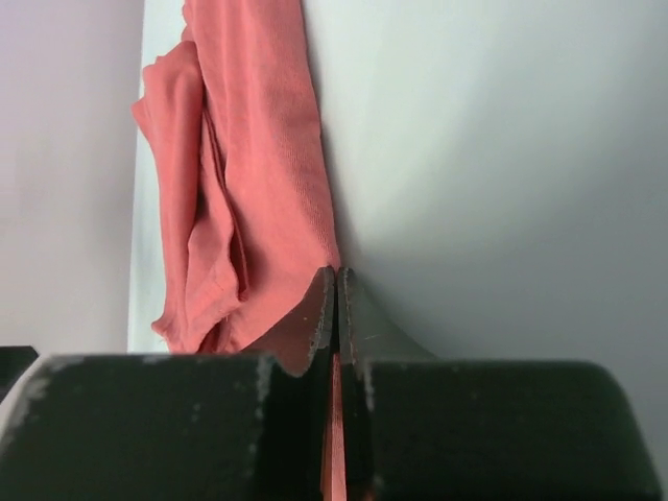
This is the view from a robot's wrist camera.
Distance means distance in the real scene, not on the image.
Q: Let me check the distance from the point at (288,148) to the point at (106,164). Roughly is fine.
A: around 45 cm
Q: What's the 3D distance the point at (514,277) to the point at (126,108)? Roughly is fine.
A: around 57 cm
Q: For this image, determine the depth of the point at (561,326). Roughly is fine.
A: around 10 cm
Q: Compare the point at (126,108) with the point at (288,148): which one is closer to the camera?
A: the point at (288,148)
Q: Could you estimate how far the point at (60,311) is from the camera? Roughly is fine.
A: around 57 cm
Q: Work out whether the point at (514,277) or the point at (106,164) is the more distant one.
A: the point at (106,164)
